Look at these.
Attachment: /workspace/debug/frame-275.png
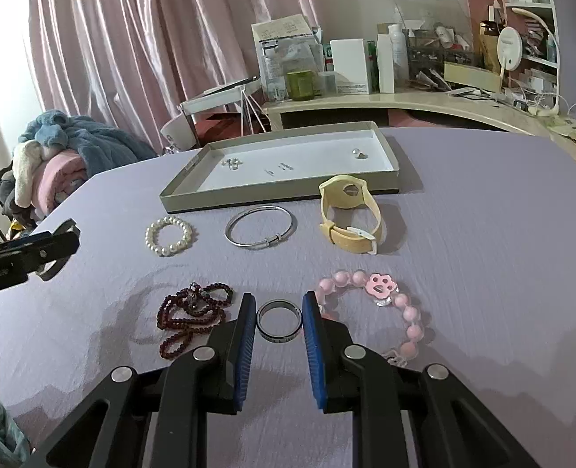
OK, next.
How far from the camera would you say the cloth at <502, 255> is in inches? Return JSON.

{"estimate_in": 7.4}

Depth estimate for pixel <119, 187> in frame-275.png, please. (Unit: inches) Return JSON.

{"estimate_in": 19.5}

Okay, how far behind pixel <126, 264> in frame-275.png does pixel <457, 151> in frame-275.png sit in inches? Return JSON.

{"estimate_in": 2.9}

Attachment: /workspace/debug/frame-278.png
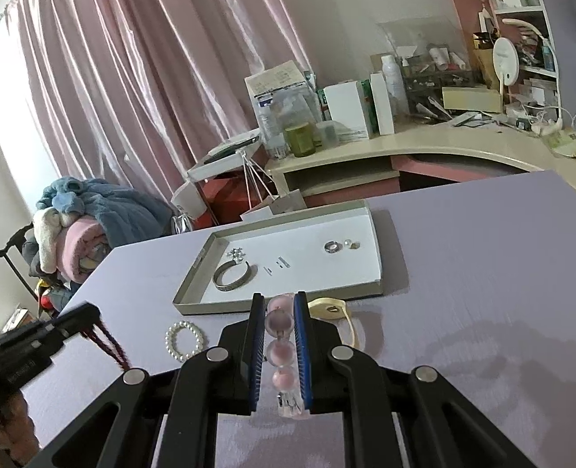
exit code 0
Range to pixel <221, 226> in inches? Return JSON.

{"estimate_in": 23.6}

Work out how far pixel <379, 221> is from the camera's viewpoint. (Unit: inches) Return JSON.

{"estimate_in": 16.7}

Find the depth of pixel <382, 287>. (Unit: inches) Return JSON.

{"estimate_in": 11.7}

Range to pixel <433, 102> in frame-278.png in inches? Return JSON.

{"estimate_in": 30.5}

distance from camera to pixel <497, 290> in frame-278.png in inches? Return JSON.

{"estimate_in": 9.4}

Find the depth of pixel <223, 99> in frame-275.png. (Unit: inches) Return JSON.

{"estimate_in": 28.4}

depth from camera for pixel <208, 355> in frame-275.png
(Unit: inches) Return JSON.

{"estimate_in": 2.8}

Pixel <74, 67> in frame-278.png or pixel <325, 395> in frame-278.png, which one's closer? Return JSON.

{"estimate": "pixel <325, 395> in frame-278.png"}

